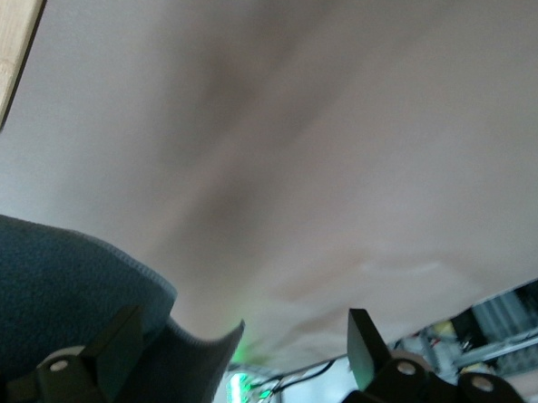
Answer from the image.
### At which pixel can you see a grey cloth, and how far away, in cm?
<50, 286>, 15.5 centimeters

